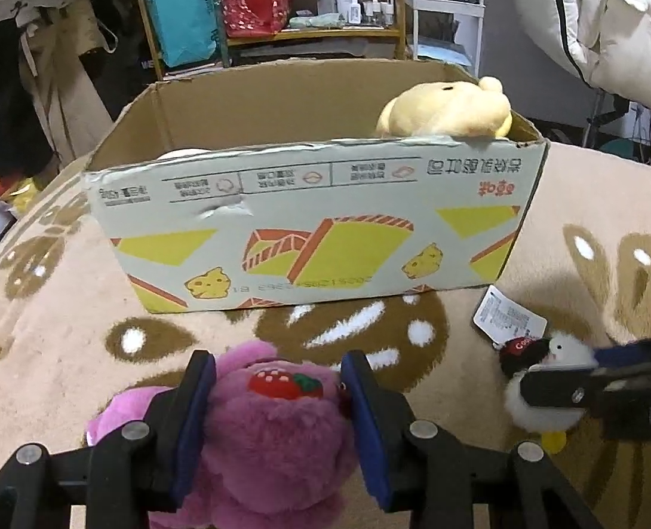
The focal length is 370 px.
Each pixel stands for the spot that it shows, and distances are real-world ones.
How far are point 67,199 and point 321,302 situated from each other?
34.3cm

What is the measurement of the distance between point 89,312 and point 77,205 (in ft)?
0.610

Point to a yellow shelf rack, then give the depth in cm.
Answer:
(343, 33), 83.5 cm

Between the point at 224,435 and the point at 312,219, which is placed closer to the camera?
the point at 224,435

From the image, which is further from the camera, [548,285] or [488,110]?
[548,285]

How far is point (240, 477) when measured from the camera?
0.090 m

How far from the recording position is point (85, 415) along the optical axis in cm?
17.4

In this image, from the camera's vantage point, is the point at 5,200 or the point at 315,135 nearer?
the point at 315,135

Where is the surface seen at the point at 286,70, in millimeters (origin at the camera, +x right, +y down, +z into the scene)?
(-26, -148, 253)

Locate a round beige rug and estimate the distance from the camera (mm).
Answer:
(15, 354), 199 mm

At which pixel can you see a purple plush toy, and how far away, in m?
(272,461), 0.090 m

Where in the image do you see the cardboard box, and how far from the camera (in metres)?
(314, 228), 0.185 metres

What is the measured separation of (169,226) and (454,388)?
0.179 meters

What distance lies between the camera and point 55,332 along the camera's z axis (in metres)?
0.214

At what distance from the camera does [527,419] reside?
0.523 ft

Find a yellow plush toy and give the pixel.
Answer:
[448, 112]

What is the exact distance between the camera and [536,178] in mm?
179

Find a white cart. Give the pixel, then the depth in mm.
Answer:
(448, 19), 946 mm

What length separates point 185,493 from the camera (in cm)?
6.7

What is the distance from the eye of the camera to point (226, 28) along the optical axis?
2.587ft

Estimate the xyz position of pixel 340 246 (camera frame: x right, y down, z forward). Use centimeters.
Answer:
(0.8, -1.0, 19.7)

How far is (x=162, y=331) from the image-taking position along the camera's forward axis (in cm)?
21.6

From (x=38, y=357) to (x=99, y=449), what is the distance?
207mm
